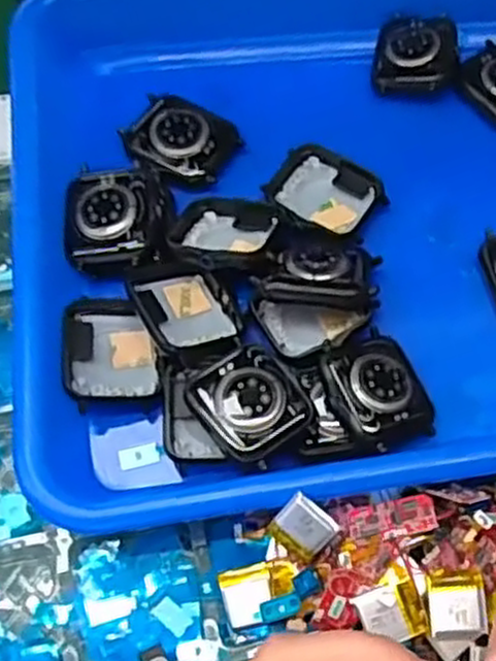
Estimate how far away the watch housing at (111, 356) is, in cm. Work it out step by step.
Edge pixels: (111, 299), (111, 400)
True size: about 3.8 cm
Size in pixels = 400 - 299 = 101 px
Focal length: about 790 px
Depth = focal length * true size / size in pixels = 790 * 3.8 / 101 = 29.7 cm
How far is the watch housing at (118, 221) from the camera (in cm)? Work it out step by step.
Edge pixels: (64, 212), (172, 212)
True size: about 4.3 cm
Size in pixels = 172 - 64 = 108 px
Depth = focal length * true size / size in pixels = 790 * 4.3 / 108 = 31.5 cm
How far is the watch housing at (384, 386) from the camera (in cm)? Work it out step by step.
Edge pixels: (348, 342), (397, 446)
True size: about 4.2 cm
Size in pixels = sqrt((397 - 348)^2 + (446 - 342)^2) = 115 px
Depth = focal length * true size / size in pixels = 790 * 4.2 / 115 = 28.9 cm
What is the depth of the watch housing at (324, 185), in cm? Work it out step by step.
Edge pixels: (284, 161), (364, 222)
True size: about 4.2 cm
Size in pixels = sqrt((364 - 284)^2 + (222 - 161)^2) = 101 px
Depth = focal length * true size / size in pixels = 790 * 4.2 / 101 = 32.9 cm
